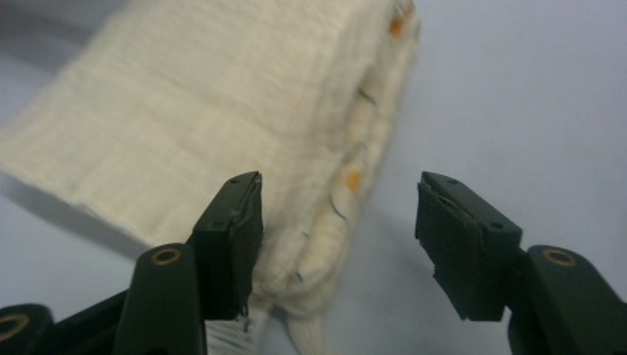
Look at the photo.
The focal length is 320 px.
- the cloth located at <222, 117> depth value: 13.7 cm.
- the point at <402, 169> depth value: 13.3 cm.
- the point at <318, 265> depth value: 10.9 cm.
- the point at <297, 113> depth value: 13.3 cm.
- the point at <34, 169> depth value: 13.3 cm.
